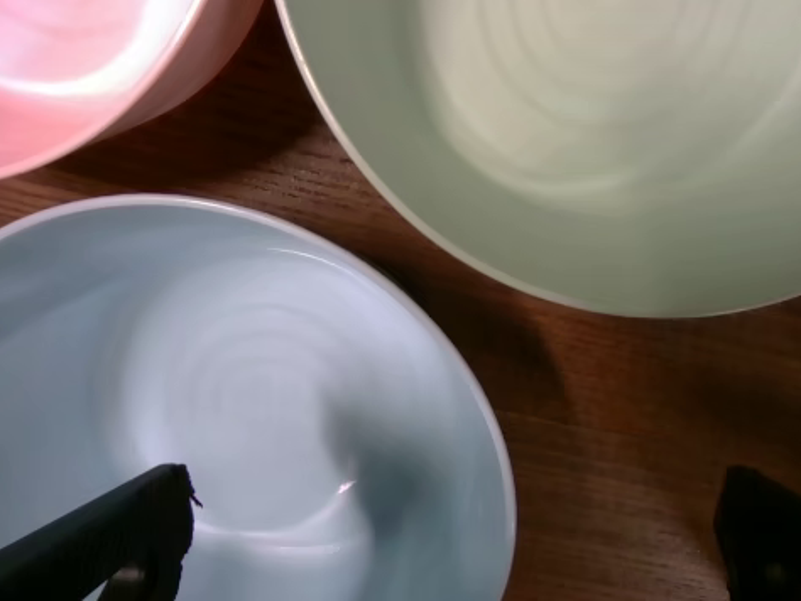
How far forward, along the gripper's axis, is the pale pink bowl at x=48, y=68 from the tips of the jaws?
(a) 4 cm
(b) 7 cm

(b)

How far above or below the gripper's pointing line does the pale pink bowl sit in the in-hand camera?
(a) up 6 cm
(b) down 6 cm

(a)

How much left-right adjustment before the fingers are lined up with the pale pink bowl?
(a) right 9 cm
(b) left 9 cm

(b)

